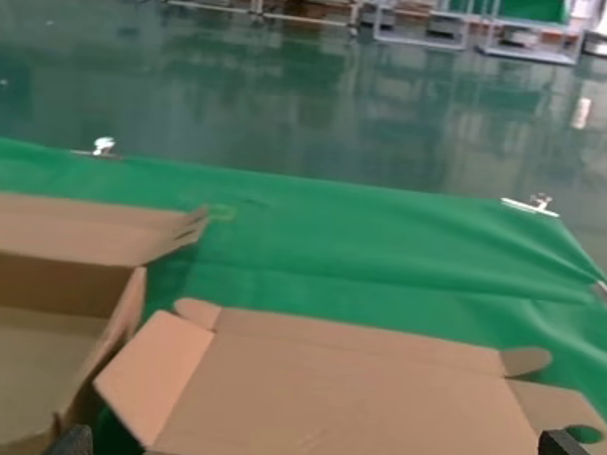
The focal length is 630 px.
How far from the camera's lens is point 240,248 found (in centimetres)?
66.8

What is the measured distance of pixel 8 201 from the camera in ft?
2.279

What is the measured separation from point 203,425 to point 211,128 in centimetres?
335.5

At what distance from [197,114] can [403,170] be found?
4.341ft

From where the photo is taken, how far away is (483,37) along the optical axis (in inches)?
257.61

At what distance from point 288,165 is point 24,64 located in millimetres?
2293

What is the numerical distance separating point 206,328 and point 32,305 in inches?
5.82

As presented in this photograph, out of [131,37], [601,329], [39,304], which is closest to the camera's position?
[39,304]

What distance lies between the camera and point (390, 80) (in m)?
5.128

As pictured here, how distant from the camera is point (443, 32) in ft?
21.500

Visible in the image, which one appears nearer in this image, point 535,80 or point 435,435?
point 435,435

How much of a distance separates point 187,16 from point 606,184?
4.562m

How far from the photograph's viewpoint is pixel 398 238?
2.403 feet

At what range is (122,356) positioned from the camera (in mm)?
399

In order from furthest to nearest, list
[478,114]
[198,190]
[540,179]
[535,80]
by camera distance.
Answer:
[535,80]
[478,114]
[540,179]
[198,190]

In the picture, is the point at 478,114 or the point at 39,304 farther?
the point at 478,114

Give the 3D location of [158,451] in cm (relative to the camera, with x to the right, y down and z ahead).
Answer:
(-7.8, 12.0, 34.2)

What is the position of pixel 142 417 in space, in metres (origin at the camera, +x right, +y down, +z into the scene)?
(-0.092, 0.108, 0.361)

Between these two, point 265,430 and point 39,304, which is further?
point 39,304

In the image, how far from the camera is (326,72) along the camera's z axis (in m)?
5.099

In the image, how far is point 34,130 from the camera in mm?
3257

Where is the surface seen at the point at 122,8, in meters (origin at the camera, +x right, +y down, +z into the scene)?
(-1.902, -2.294, 6.327)

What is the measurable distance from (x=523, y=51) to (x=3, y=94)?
4966mm
